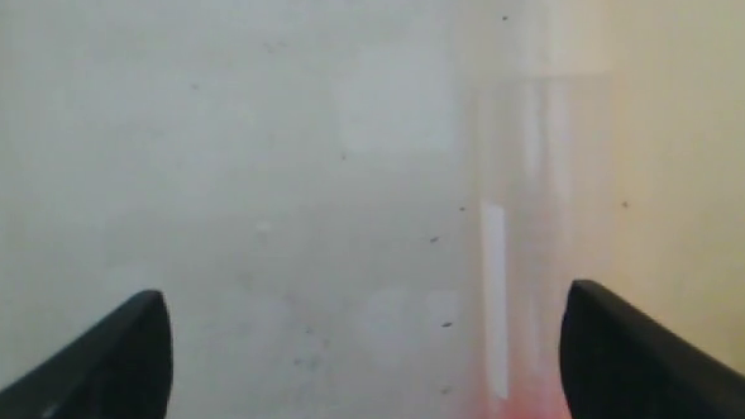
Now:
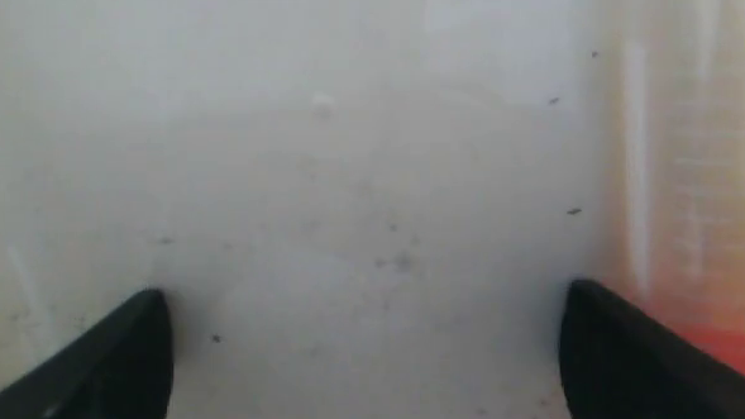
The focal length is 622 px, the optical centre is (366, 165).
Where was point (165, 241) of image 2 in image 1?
hidden
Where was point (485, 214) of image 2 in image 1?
[380, 325]
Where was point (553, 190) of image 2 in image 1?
[432, 308]
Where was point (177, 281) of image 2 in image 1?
hidden
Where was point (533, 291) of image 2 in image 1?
[416, 391]
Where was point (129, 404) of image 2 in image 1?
on the gripper
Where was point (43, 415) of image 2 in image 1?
on the gripper
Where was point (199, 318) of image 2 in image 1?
hidden
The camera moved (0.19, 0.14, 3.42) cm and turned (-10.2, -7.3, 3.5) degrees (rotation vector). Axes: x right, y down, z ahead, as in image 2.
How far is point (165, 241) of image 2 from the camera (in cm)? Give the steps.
In image 1: hidden, so can't triangulate
Depth ≈ 11.9 cm
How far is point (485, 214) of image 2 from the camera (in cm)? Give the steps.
In image 1: (380, 325)
Lens distortion: small
Without the rotation = (380, 325) rotated by (10.2, 7.3, -3.5) degrees = (465, 209)
Parallax in x = 465 − 485 = -20 px
Pixels from centre = 465 − 366 = 99 px
Depth = (focal length × move right − pixels from centre × move ahead) / parallax = (622 × 0.19 − 99 × 3.42) / (-20) = (118.18 − 338.58) / (-20) = -220.4 / (-20) = 11.0 cm
